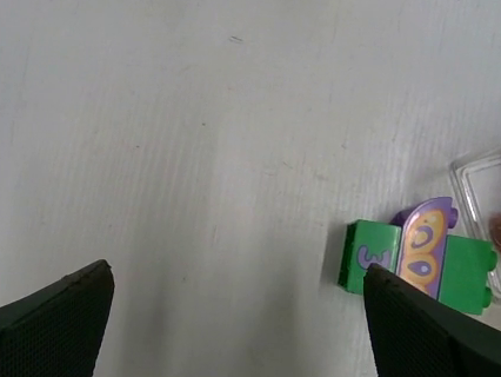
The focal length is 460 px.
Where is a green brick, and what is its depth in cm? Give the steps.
Location: (471, 259)
Opposite edges: (442, 271), (487, 278)
Apparent size = √((487 − 442)² + (278 − 271)²) = 46 px
True size ≈ 1.9 cm
Depth = focal length × true size / apparent size = 460 × 1.9 / 46 = 19.0 cm
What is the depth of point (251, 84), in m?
0.235
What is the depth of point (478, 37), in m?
0.229
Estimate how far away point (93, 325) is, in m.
0.135
